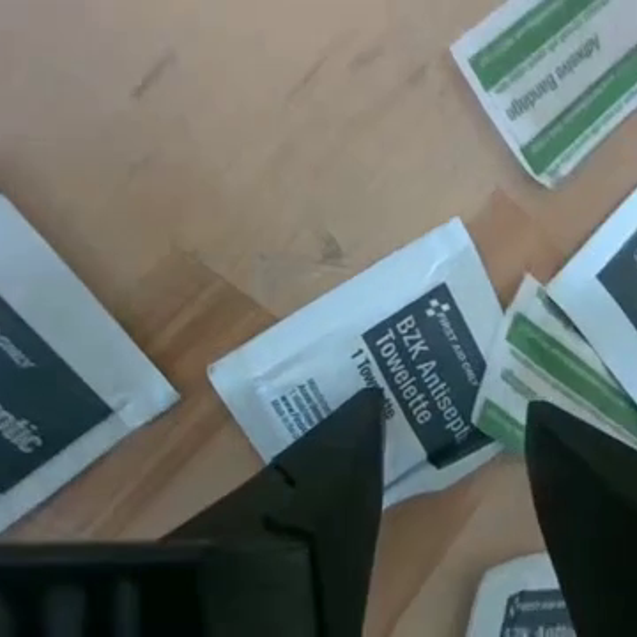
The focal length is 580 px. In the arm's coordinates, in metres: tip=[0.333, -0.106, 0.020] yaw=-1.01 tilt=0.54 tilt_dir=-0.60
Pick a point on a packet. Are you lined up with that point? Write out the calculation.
Packet: at (368, 354)
Where the gripper would land: (430, 411)
Error right in the picture ≈ -0.013 m
Error up in the picture ≈ 0.013 m
Picture right, in the arm's axes = (cos(yaw), sin(yaw)) = (cos(-1.01), sin(-1.01)) = (0.532, -0.847)
Picture up, in the arm's axes = (-sin(yaw), cos(yaw)) = (0.847, 0.532)
Move = error right × picture right + error up × picture up = -0.013 × (0.532, -0.847) + 0.013 × (0.847, 0.532) = (0.004, 0.018) m
Goal = tip + move = (0.333, -0.106) + (0.004, 0.018) = (0.337, -0.088) m
Distance to move = √(0.004² + 0.018²) = 0.018 m
Lined up (within 0.02 m)? 0.018 < 0.02, so yes
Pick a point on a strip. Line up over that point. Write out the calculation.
Strip: at (574, 64)
Where the gripper would land: (430, 411)
Error right in the picture ≈ 0.032 m
Error up in the picture ≈ 0.071 m
Picture right, in the arm's axes = (cos(yaw), sin(yaw)) = (cos(-1.01), sin(-1.01)) = (0.532, -0.847)
Picture up, in the arm's axes = (-sin(yaw), cos(yaw)) = (0.847, 0.532)
Move = error right × picture right + error up × picture up = 0.032 × (0.532, -0.847) + 0.071 × (0.847, 0.532) = (0.077, 0.011) m
Goal = tip + move = (0.333, -0.106) + (0.077, 0.011) = (0.410, -0.095) m
Distance to move = √(0.077² + 0.011²) = 0.078 m
Already lined up (within 0.02 m)? 0.078 ≥ 0.02, so no
